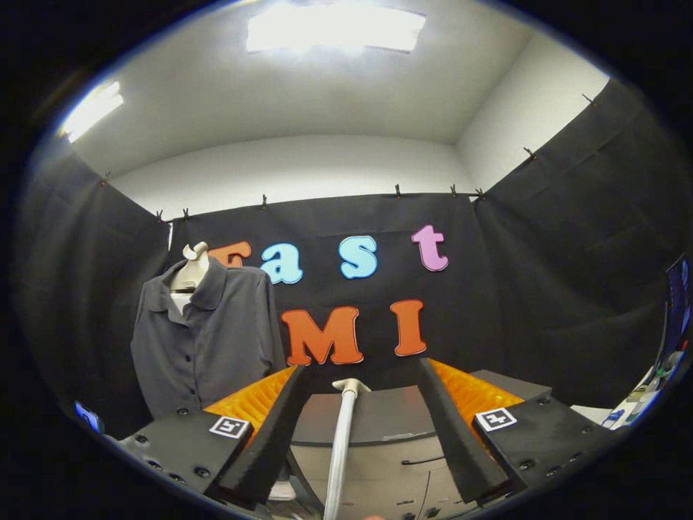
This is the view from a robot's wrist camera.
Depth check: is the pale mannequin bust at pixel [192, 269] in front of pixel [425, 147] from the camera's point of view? Yes.
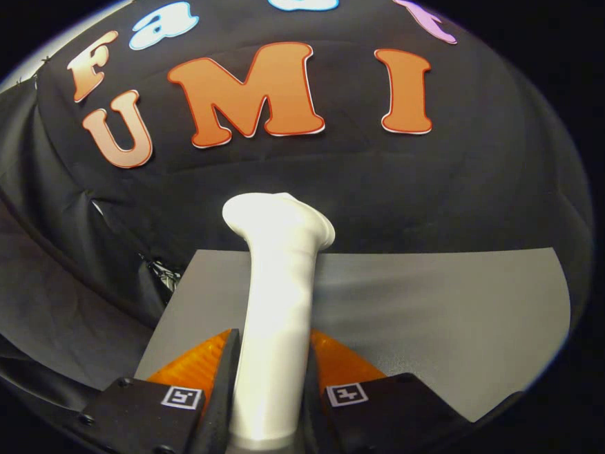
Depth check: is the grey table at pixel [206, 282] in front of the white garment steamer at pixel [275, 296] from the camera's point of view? No.
